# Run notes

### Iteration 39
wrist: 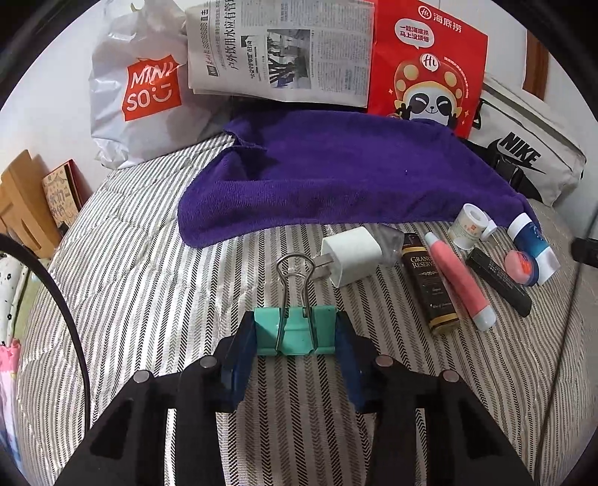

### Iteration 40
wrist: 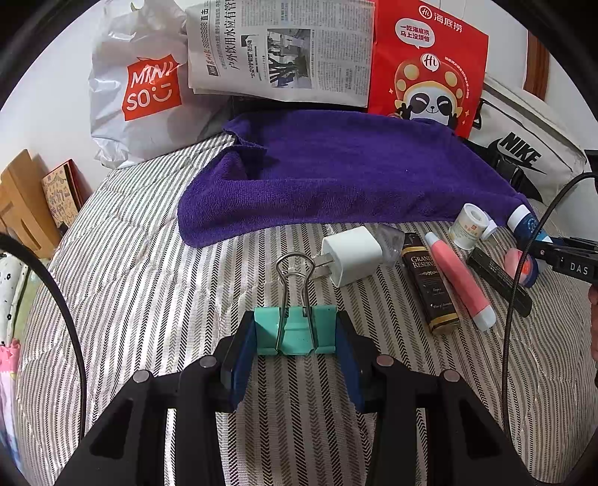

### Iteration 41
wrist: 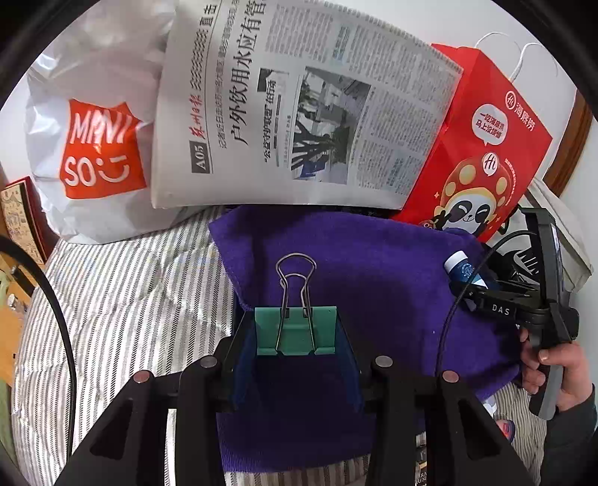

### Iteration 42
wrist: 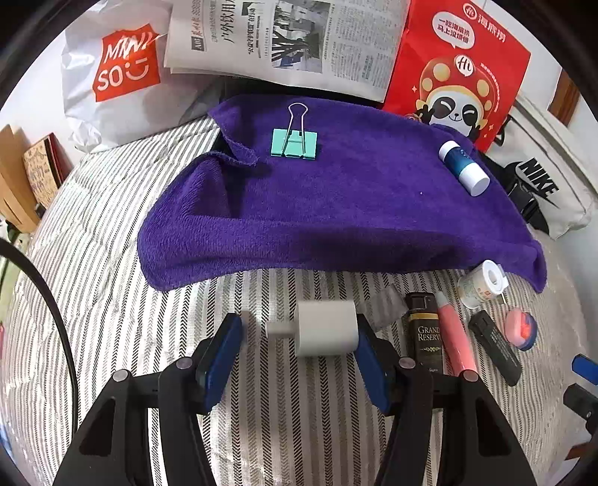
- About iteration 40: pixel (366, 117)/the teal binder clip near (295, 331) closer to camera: The teal binder clip near (295, 331)
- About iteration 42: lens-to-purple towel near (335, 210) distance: 0.169 metres
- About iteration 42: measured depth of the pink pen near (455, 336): 0.117 metres
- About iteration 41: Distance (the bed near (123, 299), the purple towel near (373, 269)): 0.249 metres
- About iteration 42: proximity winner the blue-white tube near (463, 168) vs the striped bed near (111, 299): The striped bed
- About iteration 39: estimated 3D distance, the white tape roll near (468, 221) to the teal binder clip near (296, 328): 0.158 metres
